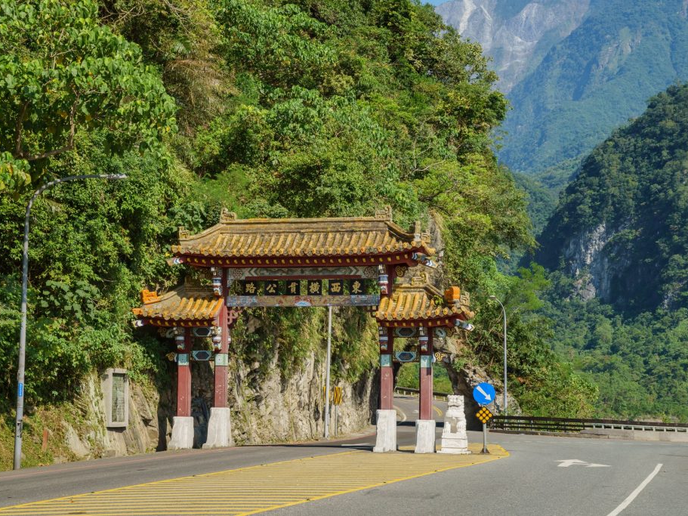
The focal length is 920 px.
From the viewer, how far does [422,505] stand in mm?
15527

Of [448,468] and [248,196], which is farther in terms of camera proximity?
[248,196]

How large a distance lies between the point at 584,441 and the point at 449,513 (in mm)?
35960

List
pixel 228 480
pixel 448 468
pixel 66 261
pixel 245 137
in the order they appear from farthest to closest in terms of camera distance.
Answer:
pixel 245 137
pixel 66 261
pixel 448 468
pixel 228 480

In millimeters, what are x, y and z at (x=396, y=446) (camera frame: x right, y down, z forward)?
(1797, 6488, 31882)

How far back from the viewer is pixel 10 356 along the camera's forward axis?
2673cm

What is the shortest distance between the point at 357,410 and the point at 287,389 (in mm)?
17038

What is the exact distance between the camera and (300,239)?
33.2 meters

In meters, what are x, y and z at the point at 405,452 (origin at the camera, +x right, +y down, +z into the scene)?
(2.14, 6.70, 31.92)

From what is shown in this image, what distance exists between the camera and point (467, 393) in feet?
229

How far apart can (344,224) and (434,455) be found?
872 cm

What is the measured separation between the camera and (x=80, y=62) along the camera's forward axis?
22929 millimetres

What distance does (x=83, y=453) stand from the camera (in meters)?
29.2

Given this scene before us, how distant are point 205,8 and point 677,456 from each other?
31765 millimetres

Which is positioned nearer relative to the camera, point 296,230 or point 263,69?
point 296,230

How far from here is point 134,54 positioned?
79.6ft

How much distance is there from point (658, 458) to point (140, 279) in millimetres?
19922

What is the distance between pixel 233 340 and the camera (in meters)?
38.4

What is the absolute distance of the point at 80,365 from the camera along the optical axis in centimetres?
2963

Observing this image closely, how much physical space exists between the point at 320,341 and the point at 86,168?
809 inches

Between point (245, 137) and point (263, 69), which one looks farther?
point (263, 69)

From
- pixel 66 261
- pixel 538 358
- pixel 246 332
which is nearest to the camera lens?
pixel 66 261

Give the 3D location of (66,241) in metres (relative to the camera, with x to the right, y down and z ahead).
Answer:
(-9.09, -0.55, 30.12)
